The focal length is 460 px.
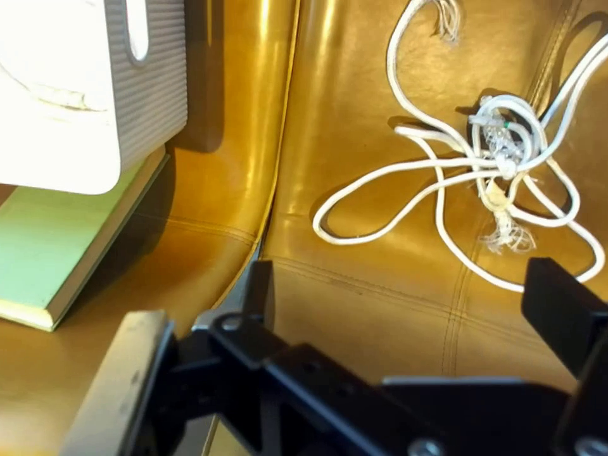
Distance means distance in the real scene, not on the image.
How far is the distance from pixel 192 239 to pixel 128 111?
0.163 metres

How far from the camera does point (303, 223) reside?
483mm

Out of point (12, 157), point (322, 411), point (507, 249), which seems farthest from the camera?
point (507, 249)

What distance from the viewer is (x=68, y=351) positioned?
0.369 m

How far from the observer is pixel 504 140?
406 mm

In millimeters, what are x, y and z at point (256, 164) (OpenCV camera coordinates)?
(-49, -64, 476)

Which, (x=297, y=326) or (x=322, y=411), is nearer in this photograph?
(x=322, y=411)

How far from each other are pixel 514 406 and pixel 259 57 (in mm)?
406

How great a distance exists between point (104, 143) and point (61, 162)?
0.060 m

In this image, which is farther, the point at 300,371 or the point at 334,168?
the point at 334,168

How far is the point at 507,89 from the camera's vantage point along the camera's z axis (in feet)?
1.325

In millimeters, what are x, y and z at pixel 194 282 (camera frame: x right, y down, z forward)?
(-101, 51, 433)

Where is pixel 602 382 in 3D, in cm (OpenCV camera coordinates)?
(5.5, 2.8, 8.4)

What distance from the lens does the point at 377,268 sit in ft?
1.558

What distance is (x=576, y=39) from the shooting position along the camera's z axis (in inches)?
14.81

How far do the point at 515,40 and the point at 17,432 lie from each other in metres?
0.478

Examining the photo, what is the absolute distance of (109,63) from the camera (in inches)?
12.47

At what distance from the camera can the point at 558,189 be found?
1.370 feet

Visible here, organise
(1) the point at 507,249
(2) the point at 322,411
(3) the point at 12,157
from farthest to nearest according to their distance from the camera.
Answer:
(1) the point at 507,249 > (3) the point at 12,157 > (2) the point at 322,411

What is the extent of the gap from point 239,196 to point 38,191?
188mm

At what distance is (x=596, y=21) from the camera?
369mm

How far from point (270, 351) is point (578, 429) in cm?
5.9

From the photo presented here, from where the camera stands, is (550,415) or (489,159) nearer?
(550,415)
